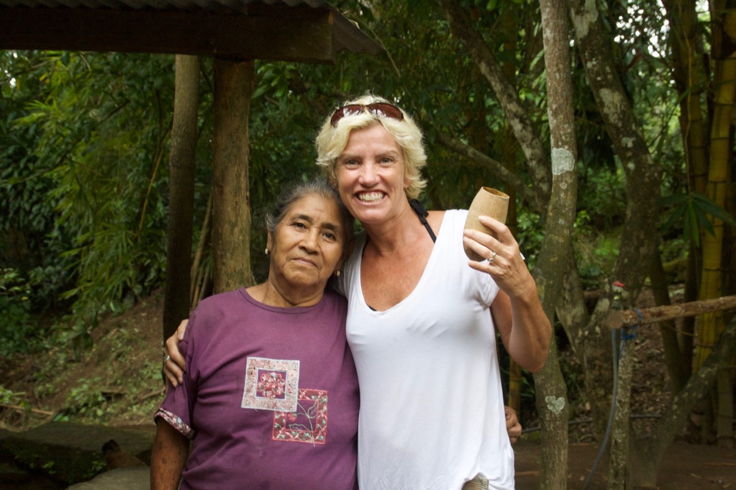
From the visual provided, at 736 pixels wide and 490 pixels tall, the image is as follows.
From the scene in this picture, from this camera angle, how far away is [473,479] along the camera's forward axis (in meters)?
1.83

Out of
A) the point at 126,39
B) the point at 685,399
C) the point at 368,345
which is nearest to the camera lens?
the point at 368,345

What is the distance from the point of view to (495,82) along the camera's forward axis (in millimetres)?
3893

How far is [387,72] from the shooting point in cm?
492

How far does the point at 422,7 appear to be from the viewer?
469cm

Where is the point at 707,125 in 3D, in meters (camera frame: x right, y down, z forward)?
(2.29, -0.81, 4.87)

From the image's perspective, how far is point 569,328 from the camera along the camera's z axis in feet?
12.6

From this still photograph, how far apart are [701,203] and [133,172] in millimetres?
3938

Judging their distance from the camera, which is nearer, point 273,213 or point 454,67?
point 273,213

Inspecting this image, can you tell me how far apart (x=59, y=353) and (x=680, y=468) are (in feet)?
29.6

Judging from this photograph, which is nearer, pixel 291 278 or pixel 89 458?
pixel 291 278

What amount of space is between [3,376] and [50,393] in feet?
3.51

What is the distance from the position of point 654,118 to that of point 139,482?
807 centimetres

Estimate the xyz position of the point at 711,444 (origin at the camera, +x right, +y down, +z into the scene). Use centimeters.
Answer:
(259, 150, 542)

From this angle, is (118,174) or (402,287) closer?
(402,287)

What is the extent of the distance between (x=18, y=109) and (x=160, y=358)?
391cm

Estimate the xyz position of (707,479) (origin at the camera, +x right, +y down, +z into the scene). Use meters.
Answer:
(2.08, 1.44, 4.43)

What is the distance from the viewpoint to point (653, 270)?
520 cm

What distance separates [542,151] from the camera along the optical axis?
3747 millimetres

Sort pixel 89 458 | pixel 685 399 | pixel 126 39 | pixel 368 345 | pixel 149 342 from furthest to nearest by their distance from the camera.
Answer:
pixel 149 342, pixel 89 458, pixel 685 399, pixel 126 39, pixel 368 345

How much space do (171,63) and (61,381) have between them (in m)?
6.91

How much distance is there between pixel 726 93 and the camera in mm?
4344

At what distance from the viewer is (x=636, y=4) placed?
4.41 m
